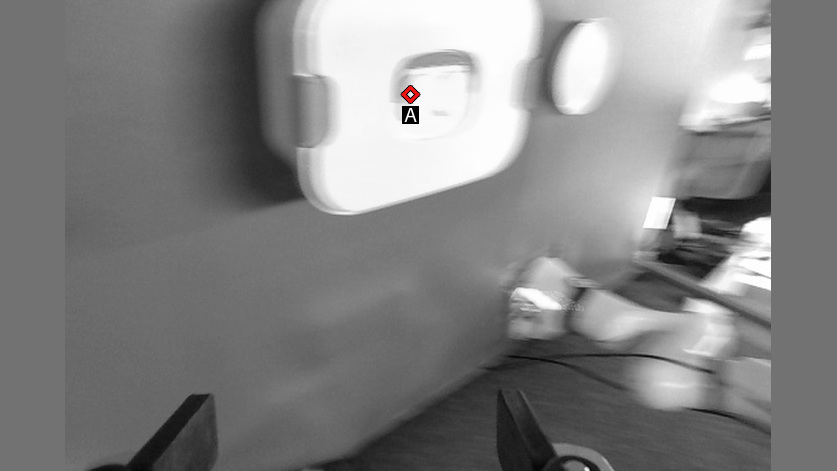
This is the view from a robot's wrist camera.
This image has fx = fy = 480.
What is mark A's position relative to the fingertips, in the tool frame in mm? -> 32 mm right, 167 mm up and 362 mm forward
